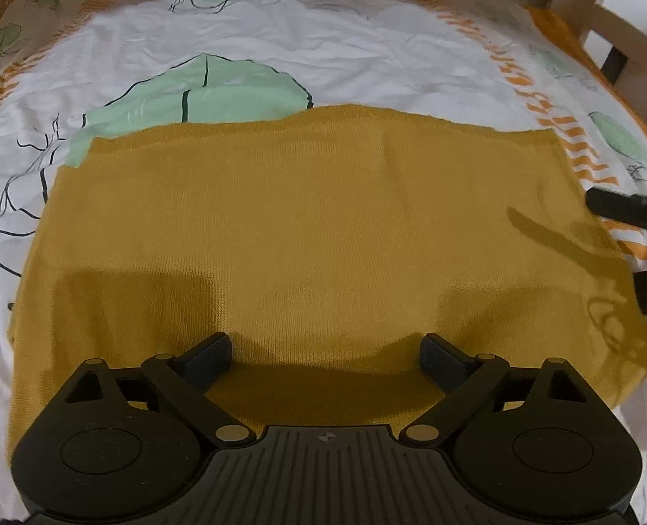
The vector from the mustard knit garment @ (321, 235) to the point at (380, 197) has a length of 0.043 meters.
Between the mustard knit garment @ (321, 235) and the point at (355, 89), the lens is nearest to the mustard knit garment @ (321, 235).
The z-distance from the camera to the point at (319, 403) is 0.123 meters.
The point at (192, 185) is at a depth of 0.178 meters.
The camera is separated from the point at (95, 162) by 0.187 meters.
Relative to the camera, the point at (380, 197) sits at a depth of 0.179 meters.
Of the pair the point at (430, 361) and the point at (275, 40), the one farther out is the point at (275, 40).
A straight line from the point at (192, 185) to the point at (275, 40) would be 0.253 meters long.
